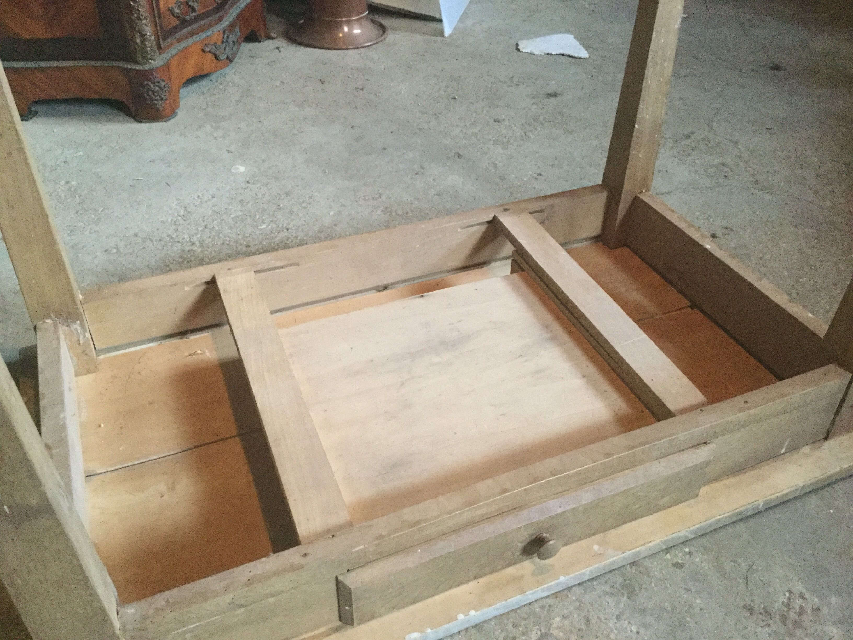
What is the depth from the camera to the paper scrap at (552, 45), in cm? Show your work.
Edges: (516, 45), (586, 51)
Real size parallel to the image plane ~ 26.0 cm
Size in the image = sqrt((586 - 516)**2 + (51 - 45)**2) = 70 px
Focal length ~ 760 px
Depth = focal length * real size / size in the image = 760 * 26.0 / 70 = 282.3 cm
